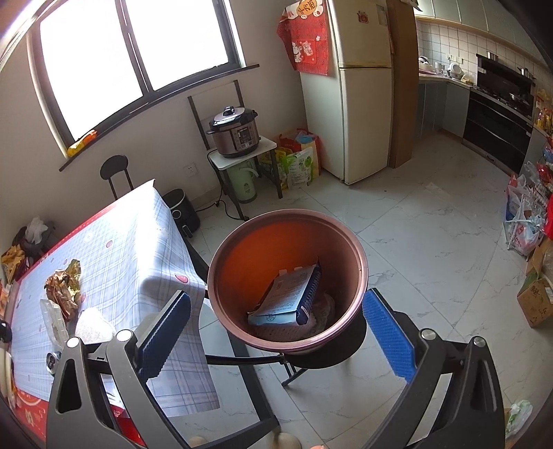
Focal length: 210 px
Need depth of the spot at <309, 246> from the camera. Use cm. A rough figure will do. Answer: 43
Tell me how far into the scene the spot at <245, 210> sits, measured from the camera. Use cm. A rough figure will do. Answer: 153
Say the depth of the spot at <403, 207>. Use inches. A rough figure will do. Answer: 50
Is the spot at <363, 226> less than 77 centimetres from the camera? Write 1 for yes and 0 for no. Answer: 0
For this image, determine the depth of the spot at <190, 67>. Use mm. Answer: 1102
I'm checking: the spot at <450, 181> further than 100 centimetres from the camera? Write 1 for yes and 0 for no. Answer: 1
